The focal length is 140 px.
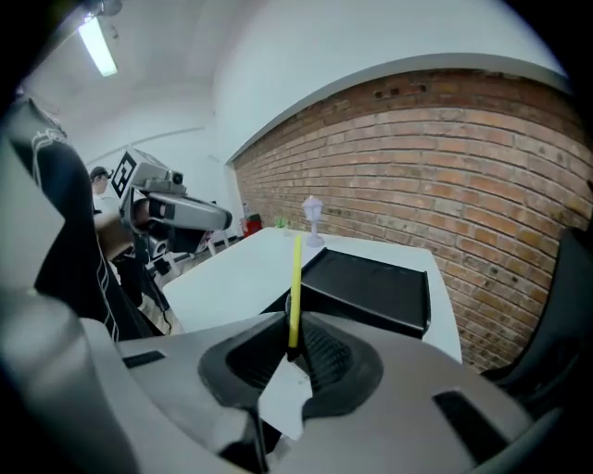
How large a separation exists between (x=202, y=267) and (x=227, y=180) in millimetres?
1984

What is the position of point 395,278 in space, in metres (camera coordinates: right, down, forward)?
(0.186, 0.073, 0.230)

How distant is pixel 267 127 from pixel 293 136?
0.216m

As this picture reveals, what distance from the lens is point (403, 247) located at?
0.435 meters

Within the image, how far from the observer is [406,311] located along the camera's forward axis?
0.543 ft

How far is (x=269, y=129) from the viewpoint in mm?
891

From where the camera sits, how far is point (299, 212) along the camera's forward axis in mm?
1093

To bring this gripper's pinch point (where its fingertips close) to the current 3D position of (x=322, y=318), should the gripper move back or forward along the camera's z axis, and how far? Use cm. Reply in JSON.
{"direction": "back", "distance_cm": 1.9}

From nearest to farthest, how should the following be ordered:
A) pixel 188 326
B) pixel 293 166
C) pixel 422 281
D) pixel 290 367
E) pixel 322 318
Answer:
pixel 322 318
pixel 290 367
pixel 422 281
pixel 188 326
pixel 293 166

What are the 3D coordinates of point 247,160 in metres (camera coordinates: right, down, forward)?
(-0.599, -0.962, 1.511)

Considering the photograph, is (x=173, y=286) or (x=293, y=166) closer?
(x=173, y=286)

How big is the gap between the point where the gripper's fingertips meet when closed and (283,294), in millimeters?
154

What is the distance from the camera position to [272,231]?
2.330 feet

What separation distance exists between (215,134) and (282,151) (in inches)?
65.73

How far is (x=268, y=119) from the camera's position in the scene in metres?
0.771

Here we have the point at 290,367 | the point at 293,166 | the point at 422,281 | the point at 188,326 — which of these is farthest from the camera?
the point at 293,166

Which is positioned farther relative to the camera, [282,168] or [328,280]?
[282,168]

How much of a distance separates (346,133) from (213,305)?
86.7cm

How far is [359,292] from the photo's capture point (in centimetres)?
21.9

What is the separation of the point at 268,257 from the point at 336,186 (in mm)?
552

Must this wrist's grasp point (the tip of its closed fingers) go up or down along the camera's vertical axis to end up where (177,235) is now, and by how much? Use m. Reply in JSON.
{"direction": "up", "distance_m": 0.060}

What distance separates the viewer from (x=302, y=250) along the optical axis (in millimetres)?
507

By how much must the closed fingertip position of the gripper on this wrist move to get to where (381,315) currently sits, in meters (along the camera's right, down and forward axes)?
(0.129, 0.057, 0.065)

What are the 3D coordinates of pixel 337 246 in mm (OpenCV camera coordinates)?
(147, 25, 498)

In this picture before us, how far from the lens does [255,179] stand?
4.987ft

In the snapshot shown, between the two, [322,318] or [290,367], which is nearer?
[322,318]

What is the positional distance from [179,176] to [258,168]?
1.392 m
